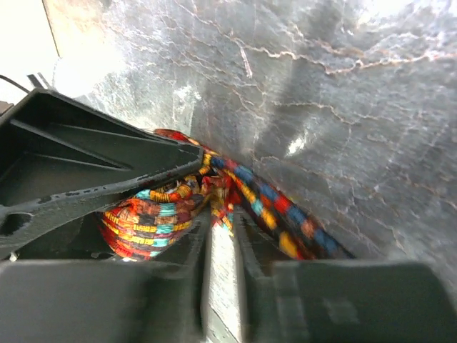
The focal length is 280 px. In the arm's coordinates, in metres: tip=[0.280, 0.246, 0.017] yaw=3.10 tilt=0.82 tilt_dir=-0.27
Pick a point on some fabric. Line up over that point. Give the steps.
Fabric: at (148, 221)
Where the gripper would land: (223, 211)
Offset right in the picture: about -0.008 m
Offset up in the picture: about 0.017 m (as if seen from straight overhead; perspective puts the point's pixel below the landing spot)
Picture right, in the arm's axes = (cos(yaw), sin(yaw)) = (cos(3.10), sin(3.10)) = (-0.999, 0.042)
Picture up, in the arm's axes = (-sin(yaw), cos(yaw)) = (-0.042, -0.999)
Move = offset right * picture right + offset up * picture up = -0.008 * (-0.999, 0.042) + 0.017 * (-0.042, -0.999) = (0.007, -0.017) m
New position = tip + move = (0.280, 0.246) + (0.007, -0.017) = (0.287, 0.229) m
Length of the move = sqrt(0.007^2 + (-0.017)^2) = 0.018 m
Lined up to begin with (within 0.02 m)? 0.018 < 0.02, so yes
